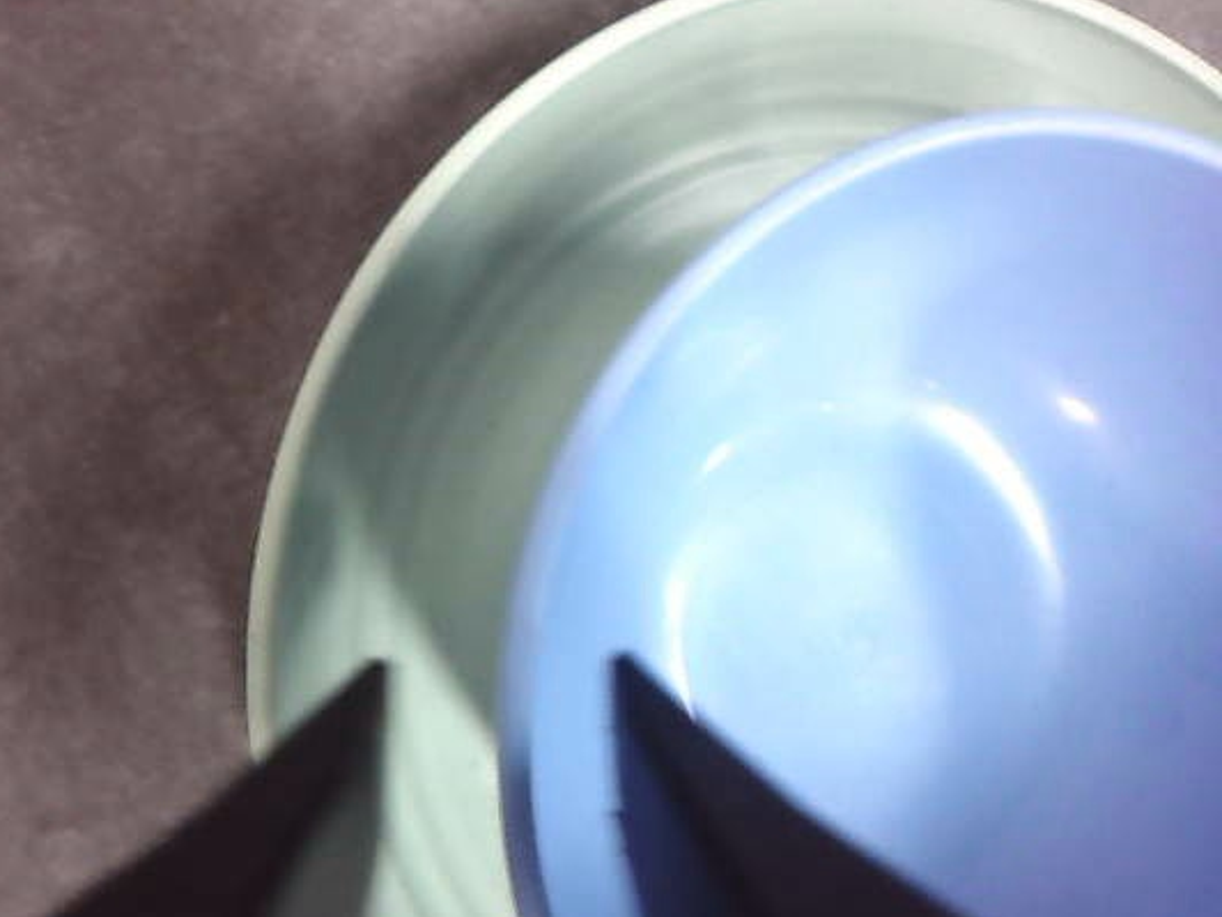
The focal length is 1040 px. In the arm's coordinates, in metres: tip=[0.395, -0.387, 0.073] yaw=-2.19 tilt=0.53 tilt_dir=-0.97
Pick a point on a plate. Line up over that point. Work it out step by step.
Plate: at (421, 412)
Going straight down, the gripper lands at: (512, 686)
Offset right in the picture ≈ -0.008 m
Offset up in the picture ≈ 0.036 m
Picture right, in the arm's axes = (cos(yaw), sin(yaw)) = (cos(-2.19), sin(-2.19)) = (-0.580, -0.814)
Picture up, in the arm's axes = (-sin(yaw), cos(yaw)) = (0.814, -0.580)
Move = offset right × picture right + offset up × picture up = -0.008 × (-0.580, -0.814) + 0.036 × (0.814, -0.580) = (0.034, -0.014) m
Goal = tip + move = (0.395, -0.387) + (0.034, -0.014) = (0.429, -0.401) m
Length of the move = √(0.034² + (-0.014)²) = 0.037 m
Lined up already (within 0.02 m)? 0.037 ≥ 0.02, so no
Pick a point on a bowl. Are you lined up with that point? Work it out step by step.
Bowl: at (901, 575)
Going straight down, the gripper lands at: (512, 686)
Offset right in the picture ≈ 0.066 m
Offset up in the picture ≈ 0.013 m
Picture right, in the arm's axes = (cos(yaw), sin(yaw)) = (cos(-2.19), sin(-2.19)) = (-0.580, -0.814)
Picture up, in the arm's axes = (-sin(yaw), cos(yaw)) = (0.814, -0.580)
Move = offset right × picture right + offset up × picture up = 0.066 × (-0.580, -0.814) + 0.013 × (0.814, -0.580) = (-0.028, -0.061) m
Goal = tip + move = (0.395, -0.387) + (-0.028, -0.061) = (0.367, -0.448) m
Length of the move = √((-0.028)² + (-0.061)²) = 0.067 m
Lined up (within 0.02 m)? 0.067 ≥ 0.02, so no
